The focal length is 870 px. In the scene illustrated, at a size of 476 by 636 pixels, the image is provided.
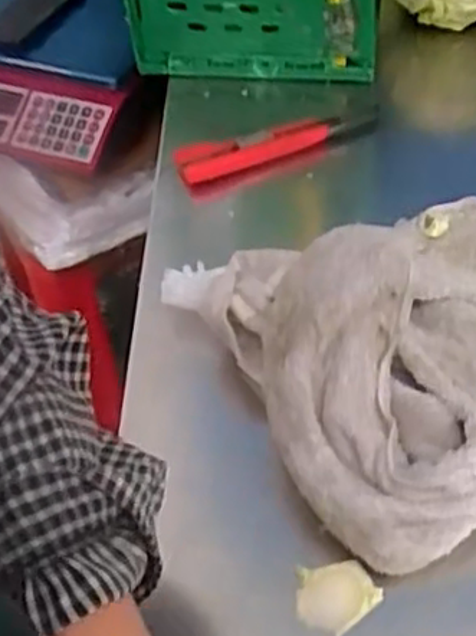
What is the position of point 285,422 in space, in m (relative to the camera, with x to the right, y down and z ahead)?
(0.028, 0.058, 0.487)

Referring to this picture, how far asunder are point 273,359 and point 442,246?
18.4 cm

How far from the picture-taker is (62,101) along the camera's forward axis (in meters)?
1.109

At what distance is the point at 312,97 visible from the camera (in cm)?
79.5

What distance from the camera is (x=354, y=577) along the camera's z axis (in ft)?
1.488

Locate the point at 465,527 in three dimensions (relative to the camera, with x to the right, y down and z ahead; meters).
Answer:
(0.119, 0.110, 0.446)

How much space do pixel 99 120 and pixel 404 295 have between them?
0.691m

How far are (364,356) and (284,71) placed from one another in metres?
0.381

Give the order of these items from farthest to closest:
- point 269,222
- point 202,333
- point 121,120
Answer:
point 121,120 > point 269,222 > point 202,333

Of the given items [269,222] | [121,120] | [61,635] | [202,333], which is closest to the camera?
[61,635]

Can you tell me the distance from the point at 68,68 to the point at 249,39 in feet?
1.370

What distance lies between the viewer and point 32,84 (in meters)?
1.117

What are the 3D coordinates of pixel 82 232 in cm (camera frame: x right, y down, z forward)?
(-19.3, -10.8, 113.9)

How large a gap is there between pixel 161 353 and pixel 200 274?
62 mm

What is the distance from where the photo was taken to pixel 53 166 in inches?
43.91

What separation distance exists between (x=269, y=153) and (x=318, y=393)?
27.4 cm

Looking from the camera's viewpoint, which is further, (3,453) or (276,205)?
(276,205)

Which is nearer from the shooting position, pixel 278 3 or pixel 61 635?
pixel 61 635

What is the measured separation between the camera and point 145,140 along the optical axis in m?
1.122

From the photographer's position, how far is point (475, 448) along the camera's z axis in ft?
1.436

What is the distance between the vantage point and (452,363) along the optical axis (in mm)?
497

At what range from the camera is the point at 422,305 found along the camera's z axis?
53.0 centimetres
